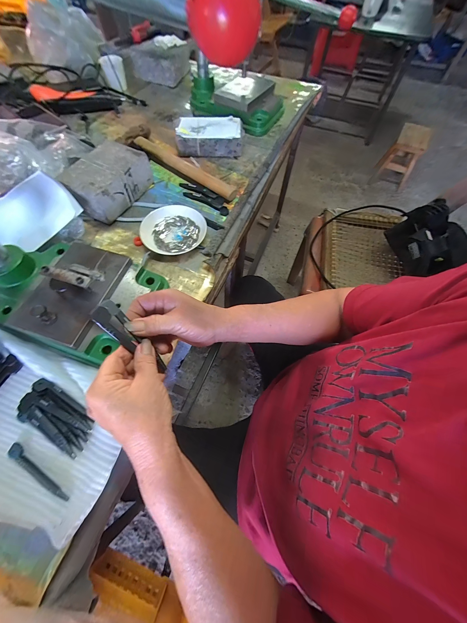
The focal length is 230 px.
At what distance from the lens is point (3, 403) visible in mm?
297

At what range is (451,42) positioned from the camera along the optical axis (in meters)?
1.380

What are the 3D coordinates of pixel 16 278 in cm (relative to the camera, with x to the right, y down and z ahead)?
(-32.1, -4.9, 33.7)

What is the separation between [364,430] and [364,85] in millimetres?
2157

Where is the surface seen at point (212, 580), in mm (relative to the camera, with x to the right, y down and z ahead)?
(-16, 207, 176)

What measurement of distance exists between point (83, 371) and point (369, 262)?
69.4cm

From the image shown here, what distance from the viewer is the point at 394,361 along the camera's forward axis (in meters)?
0.197

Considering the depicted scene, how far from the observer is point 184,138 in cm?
50.6

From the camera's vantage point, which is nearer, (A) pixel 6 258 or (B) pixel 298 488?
(B) pixel 298 488

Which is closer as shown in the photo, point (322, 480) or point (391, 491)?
point (391, 491)

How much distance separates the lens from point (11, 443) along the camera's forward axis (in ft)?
0.913

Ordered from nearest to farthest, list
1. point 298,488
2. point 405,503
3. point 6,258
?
point 405,503 < point 298,488 < point 6,258

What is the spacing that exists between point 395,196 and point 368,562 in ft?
4.940

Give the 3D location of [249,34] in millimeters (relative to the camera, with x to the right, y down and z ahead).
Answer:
(8, -141, 116)

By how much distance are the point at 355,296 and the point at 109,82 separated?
84.7cm

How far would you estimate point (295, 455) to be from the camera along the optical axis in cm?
24.5

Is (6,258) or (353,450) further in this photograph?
(6,258)

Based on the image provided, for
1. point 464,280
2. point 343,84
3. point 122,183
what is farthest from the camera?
point 343,84

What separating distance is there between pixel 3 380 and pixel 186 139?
55.6cm

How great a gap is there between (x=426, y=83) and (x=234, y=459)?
7.737ft

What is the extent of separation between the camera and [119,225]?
44.4 cm

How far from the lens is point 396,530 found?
0.142 m

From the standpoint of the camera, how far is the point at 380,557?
141mm
